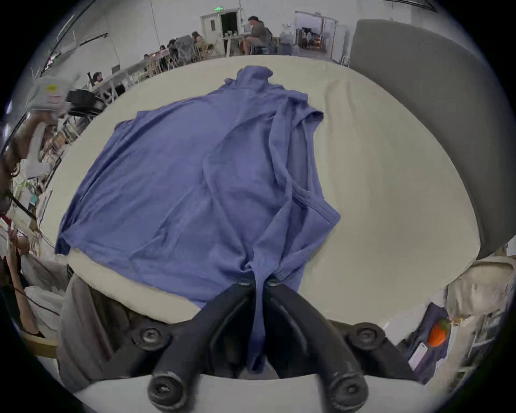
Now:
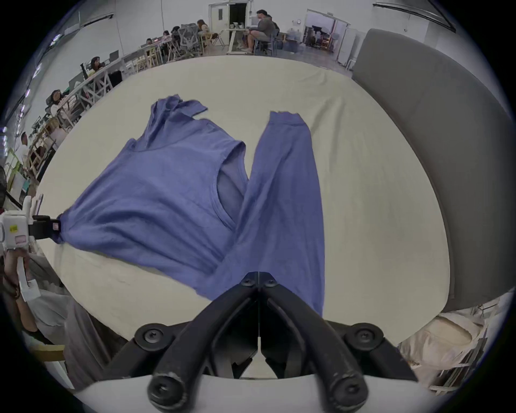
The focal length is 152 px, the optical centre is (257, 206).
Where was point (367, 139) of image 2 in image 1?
[375, 103]
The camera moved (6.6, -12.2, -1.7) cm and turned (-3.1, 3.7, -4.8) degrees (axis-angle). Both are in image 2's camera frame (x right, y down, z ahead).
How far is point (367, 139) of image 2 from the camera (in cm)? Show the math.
Same point in image 1: (375, 103)
Lens distortion: too large to triangulate
Depth by eye ≈ 34.9 cm
